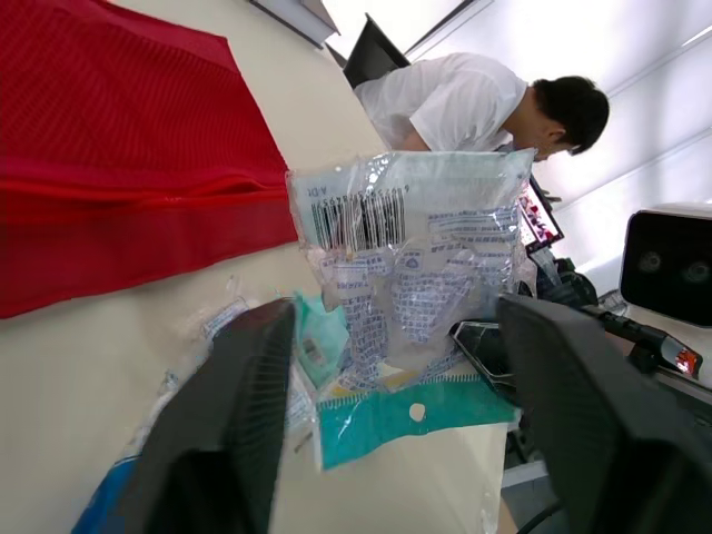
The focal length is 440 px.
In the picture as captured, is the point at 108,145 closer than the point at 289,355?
No

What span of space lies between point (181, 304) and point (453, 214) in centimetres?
14.1

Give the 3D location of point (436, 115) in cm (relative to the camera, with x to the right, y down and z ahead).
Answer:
(20.5, -38.9, 113.3)

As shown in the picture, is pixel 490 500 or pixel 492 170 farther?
pixel 490 500

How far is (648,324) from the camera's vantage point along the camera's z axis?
0.19 m

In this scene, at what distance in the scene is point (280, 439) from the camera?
8.3cm

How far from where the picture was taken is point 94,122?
20.3 centimetres

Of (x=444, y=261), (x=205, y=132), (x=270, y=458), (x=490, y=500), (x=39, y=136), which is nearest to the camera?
(x=270, y=458)

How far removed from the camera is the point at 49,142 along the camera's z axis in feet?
0.58

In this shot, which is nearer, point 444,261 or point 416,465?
point 444,261

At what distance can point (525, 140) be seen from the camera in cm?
126.5

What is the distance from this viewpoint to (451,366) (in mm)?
145

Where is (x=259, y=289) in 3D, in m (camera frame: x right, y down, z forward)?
(-0.057, 0.014, 0.257)

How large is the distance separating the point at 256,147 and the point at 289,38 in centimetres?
30.1

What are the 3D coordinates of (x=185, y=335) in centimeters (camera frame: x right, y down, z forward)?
(-7.9, 3.2, 20.0)

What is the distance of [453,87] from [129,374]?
114.1cm

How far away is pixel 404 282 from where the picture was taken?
129 millimetres

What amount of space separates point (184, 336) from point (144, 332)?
1.9 centimetres

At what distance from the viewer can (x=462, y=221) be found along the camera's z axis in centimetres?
12.6

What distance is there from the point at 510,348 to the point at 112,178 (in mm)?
182

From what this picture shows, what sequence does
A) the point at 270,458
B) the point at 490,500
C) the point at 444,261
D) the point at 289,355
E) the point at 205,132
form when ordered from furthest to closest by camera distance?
the point at 490,500 > the point at 205,132 > the point at 444,261 > the point at 289,355 > the point at 270,458

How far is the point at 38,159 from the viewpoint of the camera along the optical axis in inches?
6.66
